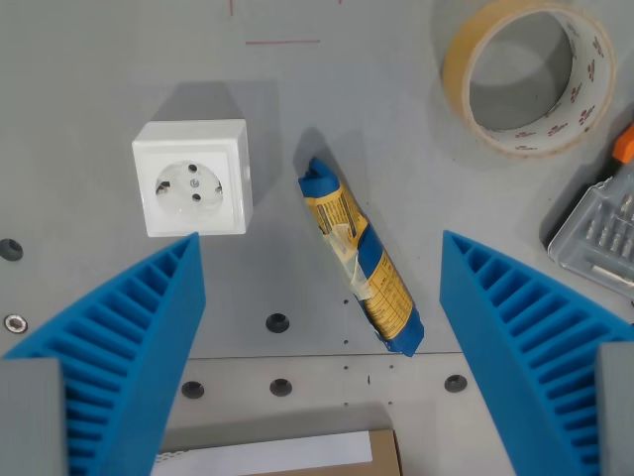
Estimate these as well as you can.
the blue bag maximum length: 153 mm
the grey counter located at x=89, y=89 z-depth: 375 mm
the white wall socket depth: 370 mm
